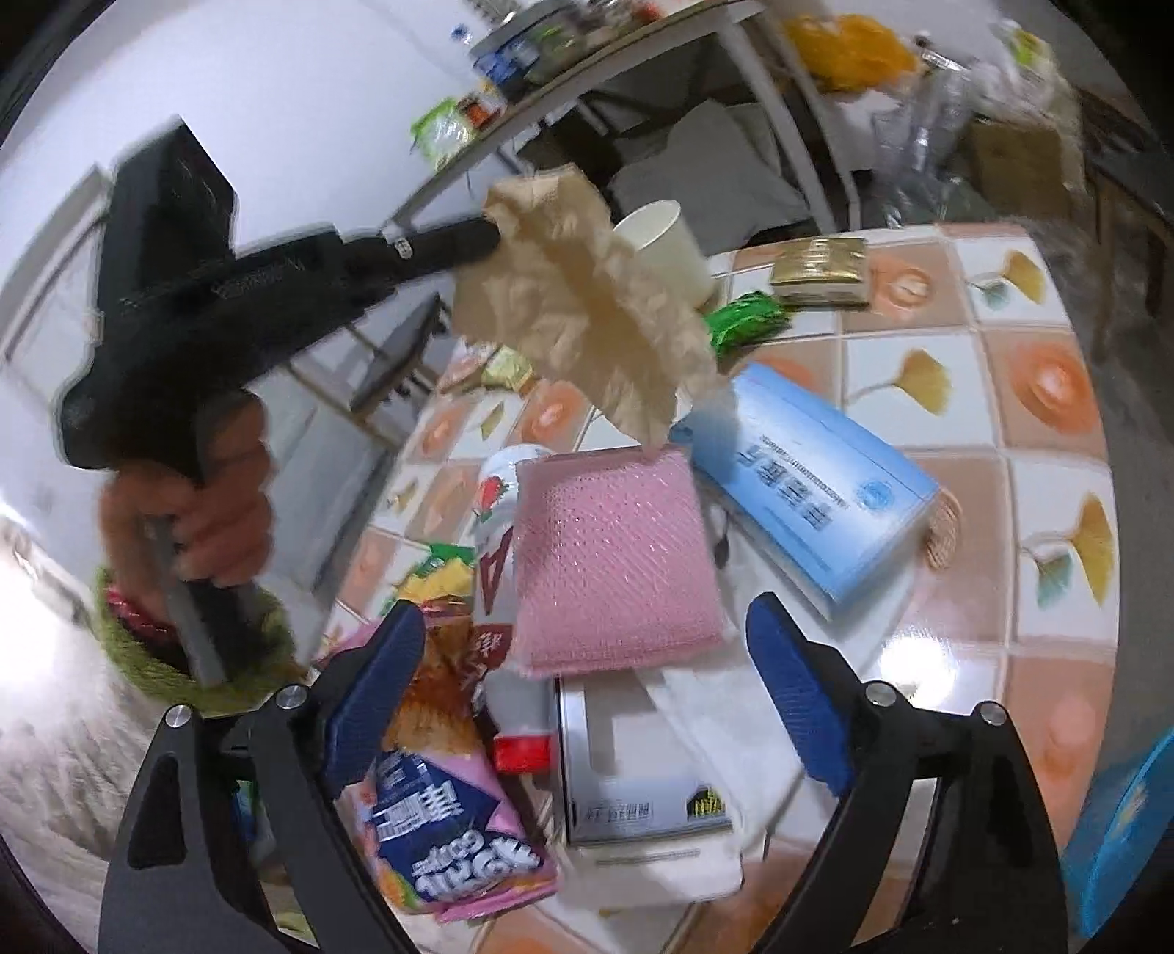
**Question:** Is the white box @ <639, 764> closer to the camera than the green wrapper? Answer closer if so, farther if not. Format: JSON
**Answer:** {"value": "closer"}

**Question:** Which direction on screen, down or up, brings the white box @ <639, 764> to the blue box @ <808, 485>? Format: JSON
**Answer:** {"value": "up"}

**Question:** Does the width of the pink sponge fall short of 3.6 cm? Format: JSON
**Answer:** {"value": false}

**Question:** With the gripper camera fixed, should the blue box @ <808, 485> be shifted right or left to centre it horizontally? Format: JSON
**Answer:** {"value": "left"}

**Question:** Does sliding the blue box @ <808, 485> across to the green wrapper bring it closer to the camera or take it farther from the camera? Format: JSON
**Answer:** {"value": "farther"}

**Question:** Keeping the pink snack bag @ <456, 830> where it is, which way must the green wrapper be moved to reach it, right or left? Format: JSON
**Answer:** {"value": "left"}

